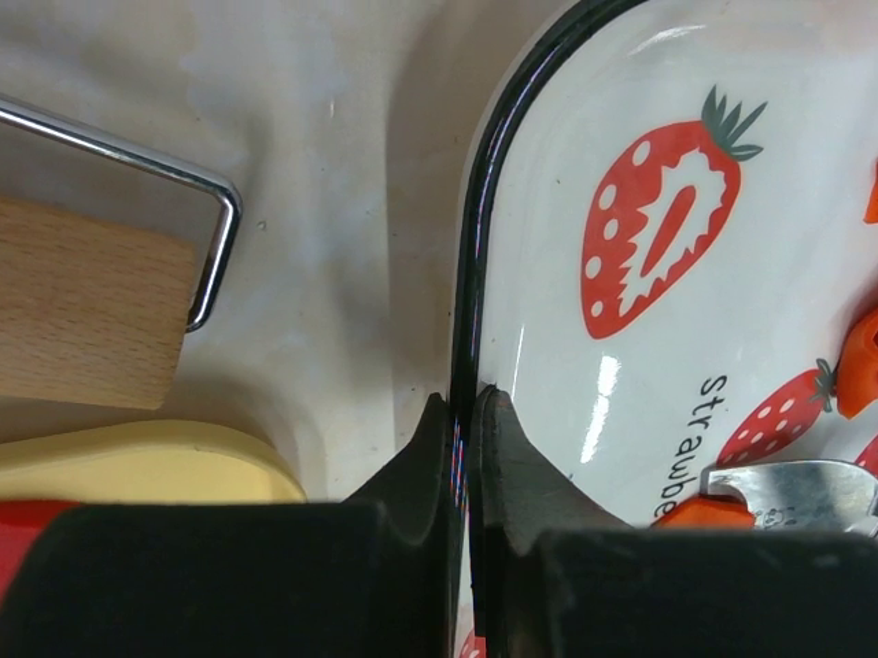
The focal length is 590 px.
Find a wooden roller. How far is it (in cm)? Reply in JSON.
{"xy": [37, 295], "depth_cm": 8.4}
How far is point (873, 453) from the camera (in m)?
0.294
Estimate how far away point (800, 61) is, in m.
0.140
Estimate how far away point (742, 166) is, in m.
0.152
